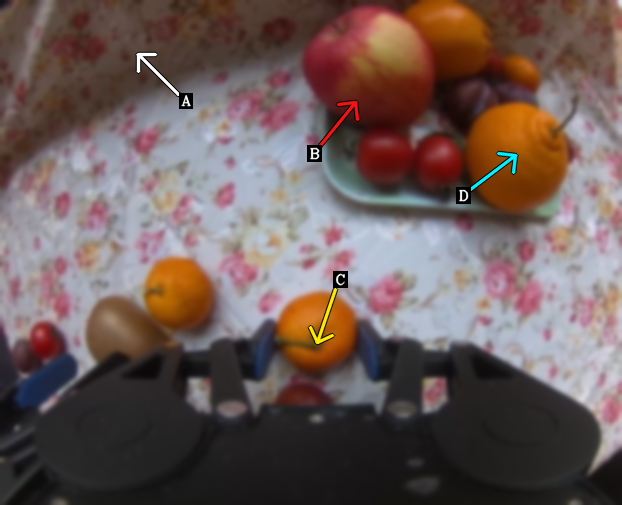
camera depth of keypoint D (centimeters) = 11.9
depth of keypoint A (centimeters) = 16.4
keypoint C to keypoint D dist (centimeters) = 13.6
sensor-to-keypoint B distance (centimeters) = 13.2
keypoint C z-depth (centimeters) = 12.0
